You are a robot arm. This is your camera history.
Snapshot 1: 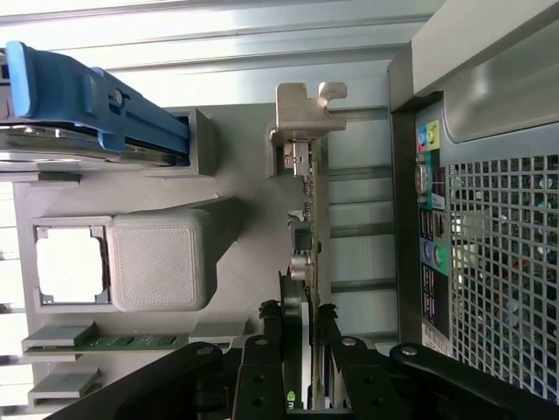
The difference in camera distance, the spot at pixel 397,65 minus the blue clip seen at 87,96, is 11.5 cm.
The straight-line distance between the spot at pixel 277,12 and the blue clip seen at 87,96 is 18.2 cm.
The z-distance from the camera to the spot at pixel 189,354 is 9.7 cm.
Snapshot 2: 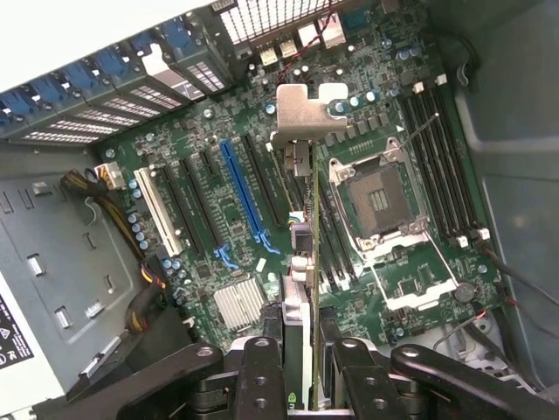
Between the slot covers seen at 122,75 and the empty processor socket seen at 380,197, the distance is 23.1 cm.
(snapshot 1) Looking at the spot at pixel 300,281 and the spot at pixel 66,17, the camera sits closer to the spot at pixel 300,281.
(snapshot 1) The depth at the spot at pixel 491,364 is 15.2 cm.
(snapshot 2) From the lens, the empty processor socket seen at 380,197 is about 32.1 cm away.
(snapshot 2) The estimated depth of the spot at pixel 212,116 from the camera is 31.2 cm.
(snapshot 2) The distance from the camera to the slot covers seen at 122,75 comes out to 20.5 cm.
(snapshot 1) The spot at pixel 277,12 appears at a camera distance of 22.9 cm.
